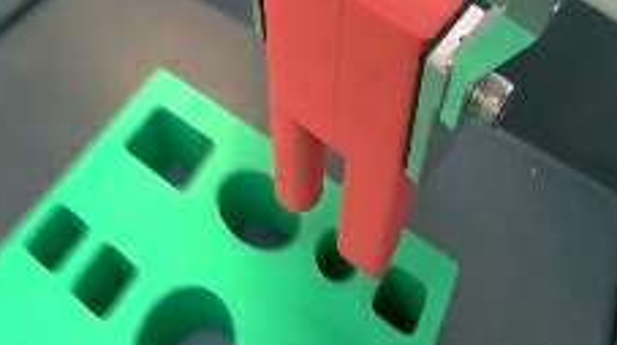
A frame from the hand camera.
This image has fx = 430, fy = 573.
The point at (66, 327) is 1.9 inches above the floor.
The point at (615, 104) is 2.2 inches above the floor.
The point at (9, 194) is 0.0 inches above the floor.
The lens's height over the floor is 10.6 inches.
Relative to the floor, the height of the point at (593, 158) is 0.6 inches.
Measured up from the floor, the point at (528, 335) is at 0.0 inches.
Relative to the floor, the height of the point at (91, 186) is 1.9 inches.
